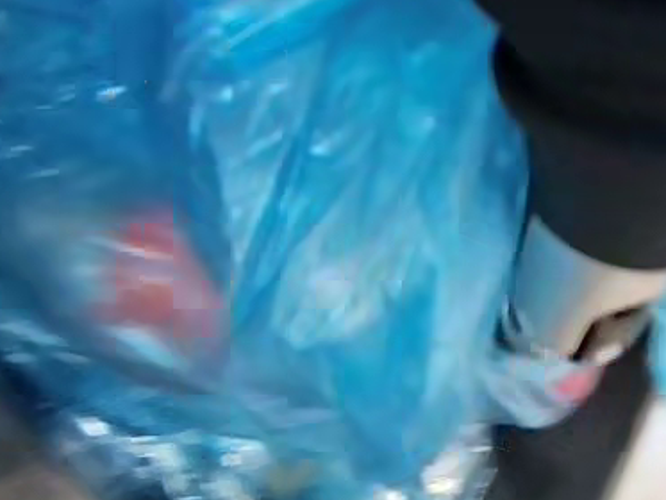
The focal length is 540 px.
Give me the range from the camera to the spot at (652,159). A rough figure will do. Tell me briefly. It's about 6 centimeters away.
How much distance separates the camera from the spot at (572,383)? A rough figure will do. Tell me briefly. Roughly 12 centimeters.
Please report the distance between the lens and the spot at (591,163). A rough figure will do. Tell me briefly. Estimated at 6 centimeters.
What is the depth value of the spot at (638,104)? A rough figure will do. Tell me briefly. Depth: 5 centimeters.
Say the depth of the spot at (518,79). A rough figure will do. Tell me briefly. About 6 centimeters from the camera.
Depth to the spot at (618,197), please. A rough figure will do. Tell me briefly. 6 centimeters.
